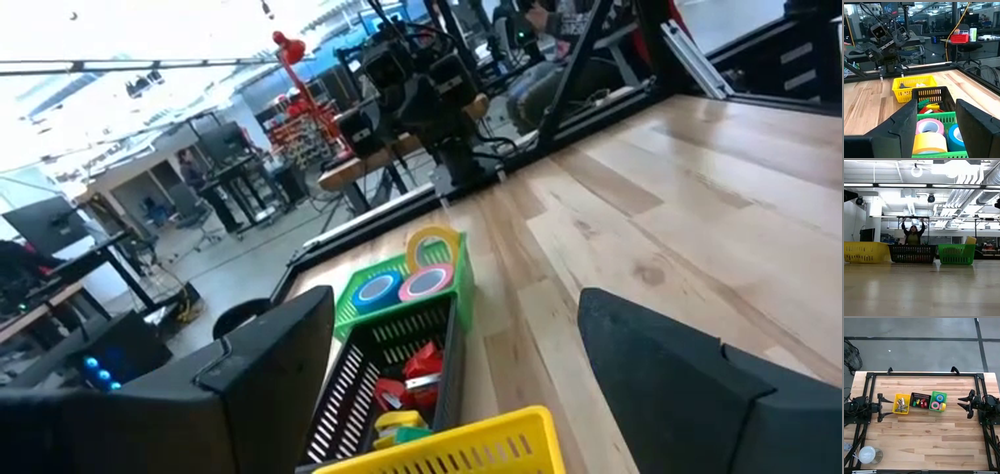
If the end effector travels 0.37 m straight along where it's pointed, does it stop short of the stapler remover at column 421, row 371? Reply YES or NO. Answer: NO
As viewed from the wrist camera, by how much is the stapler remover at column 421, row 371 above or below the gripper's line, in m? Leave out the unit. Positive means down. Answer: 0.17
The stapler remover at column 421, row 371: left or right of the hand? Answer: left
